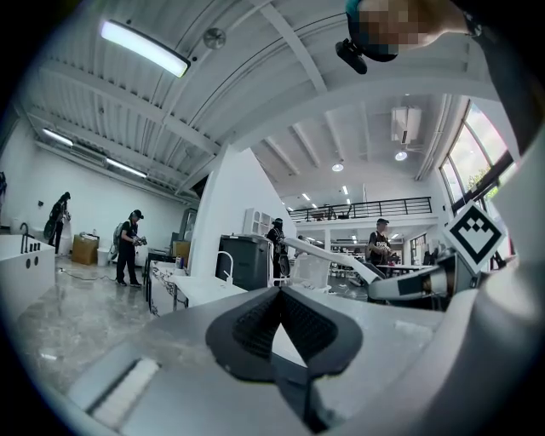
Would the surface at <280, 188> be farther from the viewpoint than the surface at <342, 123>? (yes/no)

yes

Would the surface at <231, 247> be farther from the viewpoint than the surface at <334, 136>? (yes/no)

no

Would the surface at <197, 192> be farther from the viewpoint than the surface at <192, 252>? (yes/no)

yes

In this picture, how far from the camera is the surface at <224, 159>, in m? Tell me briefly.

Somewhere near 1.63 meters.

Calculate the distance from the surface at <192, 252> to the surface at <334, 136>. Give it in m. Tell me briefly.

Straight line: 6.43 meters.

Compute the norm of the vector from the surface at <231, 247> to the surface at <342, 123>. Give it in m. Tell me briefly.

Roughly 5.96 meters.

